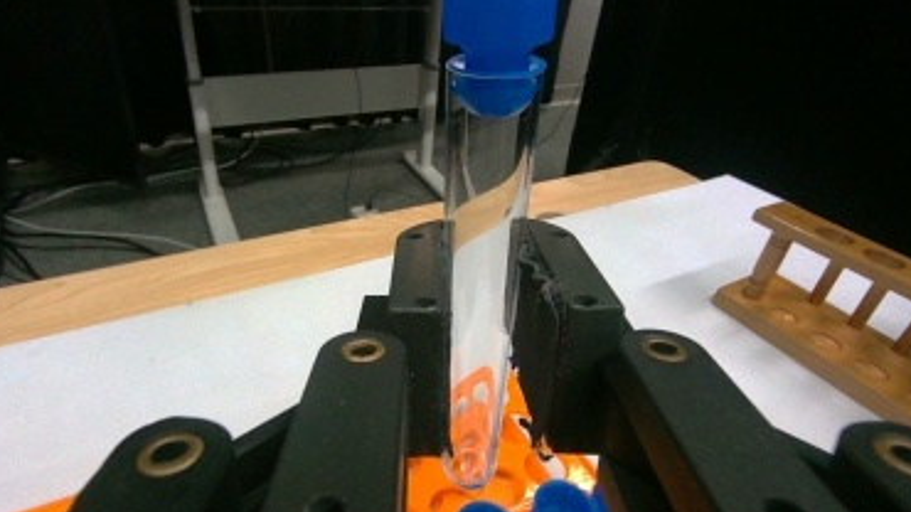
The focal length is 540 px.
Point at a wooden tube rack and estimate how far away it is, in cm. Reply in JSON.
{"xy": [867, 363], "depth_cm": 35.2}
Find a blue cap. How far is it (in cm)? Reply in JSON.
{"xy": [560, 508], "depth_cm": 13.6}
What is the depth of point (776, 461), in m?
0.05
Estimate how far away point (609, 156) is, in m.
1.53
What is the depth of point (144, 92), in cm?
190.1
